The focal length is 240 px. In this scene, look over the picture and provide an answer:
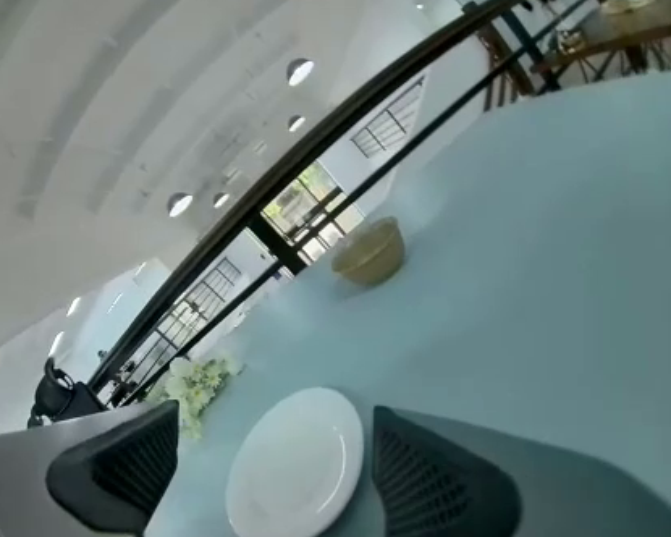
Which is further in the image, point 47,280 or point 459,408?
point 47,280

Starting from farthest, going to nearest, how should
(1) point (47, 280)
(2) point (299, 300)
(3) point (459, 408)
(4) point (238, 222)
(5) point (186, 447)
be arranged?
(1) point (47, 280), (4) point (238, 222), (2) point (299, 300), (5) point (186, 447), (3) point (459, 408)

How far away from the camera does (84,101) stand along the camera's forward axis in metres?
1.701

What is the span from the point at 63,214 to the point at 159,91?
2.618 metres

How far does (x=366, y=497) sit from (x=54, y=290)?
13.446 ft

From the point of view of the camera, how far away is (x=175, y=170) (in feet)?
14.122

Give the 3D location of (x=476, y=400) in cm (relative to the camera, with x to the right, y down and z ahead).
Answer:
(10.0, 8.5, 14.9)

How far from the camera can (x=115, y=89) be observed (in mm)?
2006

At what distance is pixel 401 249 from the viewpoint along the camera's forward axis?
1.071 ft

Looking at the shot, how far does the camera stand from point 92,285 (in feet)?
8.452

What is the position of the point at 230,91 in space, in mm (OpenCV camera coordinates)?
(-1795, -3471, 3867)

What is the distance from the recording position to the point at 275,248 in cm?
77.1

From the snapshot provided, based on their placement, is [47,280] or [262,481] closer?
[262,481]

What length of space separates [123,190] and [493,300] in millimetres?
5391

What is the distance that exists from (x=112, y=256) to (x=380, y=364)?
16.565 ft

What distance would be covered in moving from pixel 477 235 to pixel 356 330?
0.603ft

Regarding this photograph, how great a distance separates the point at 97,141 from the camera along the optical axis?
2.295 metres

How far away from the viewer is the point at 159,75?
8.052 feet

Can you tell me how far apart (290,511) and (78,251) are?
468.0cm

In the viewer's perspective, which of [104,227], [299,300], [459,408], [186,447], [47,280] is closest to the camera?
[459,408]

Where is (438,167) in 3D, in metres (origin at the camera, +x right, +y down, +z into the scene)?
(0.244, -0.231, 0.555)

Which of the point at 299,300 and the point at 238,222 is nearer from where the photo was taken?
the point at 299,300

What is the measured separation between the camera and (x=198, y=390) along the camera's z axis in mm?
345
